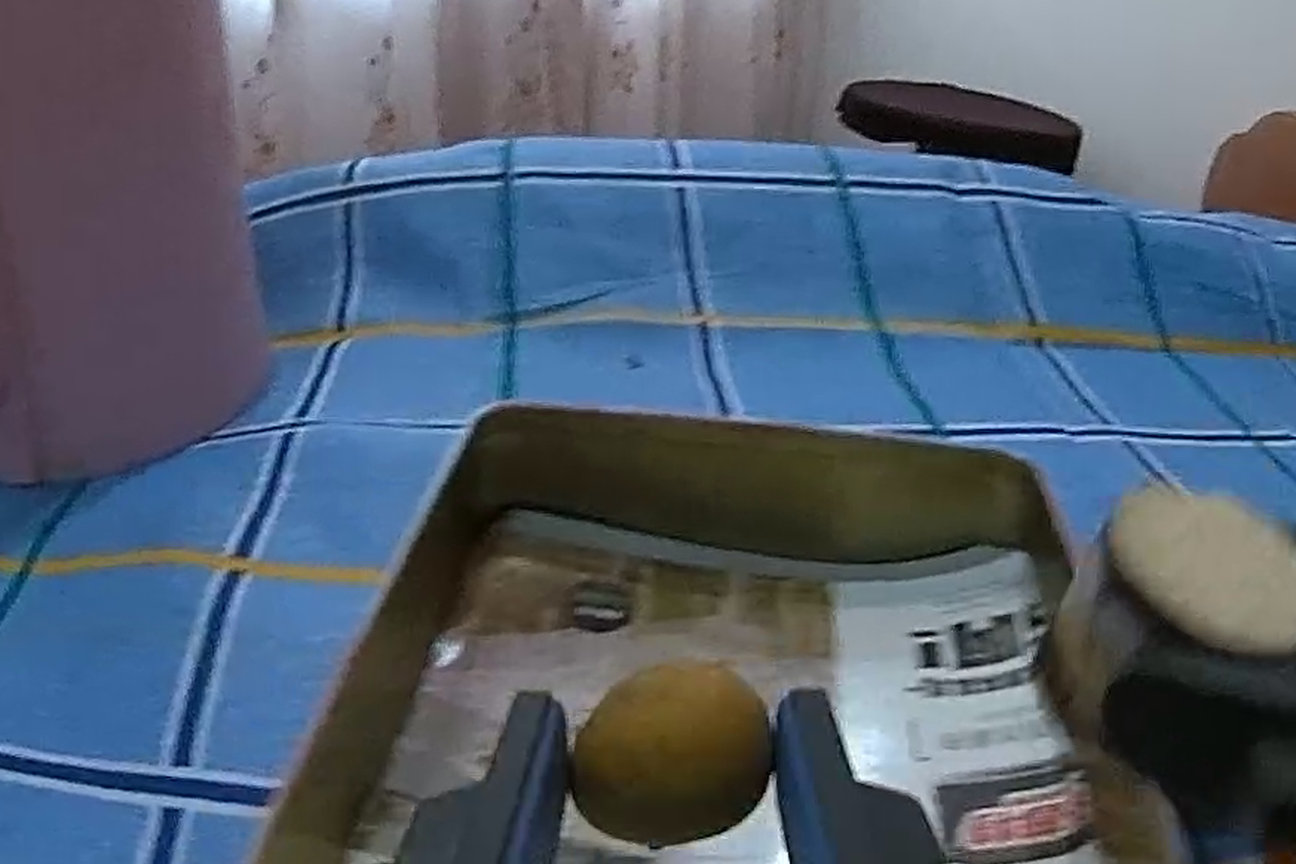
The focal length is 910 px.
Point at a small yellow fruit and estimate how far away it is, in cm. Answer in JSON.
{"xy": [674, 750], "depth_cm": 11.3}
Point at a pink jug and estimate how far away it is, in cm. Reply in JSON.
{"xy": [64, 101], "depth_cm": 22.2}
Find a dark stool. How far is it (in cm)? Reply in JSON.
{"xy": [955, 120], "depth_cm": 189.1}
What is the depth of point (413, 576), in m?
0.192
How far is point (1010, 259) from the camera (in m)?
0.402
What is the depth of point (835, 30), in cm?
235.1
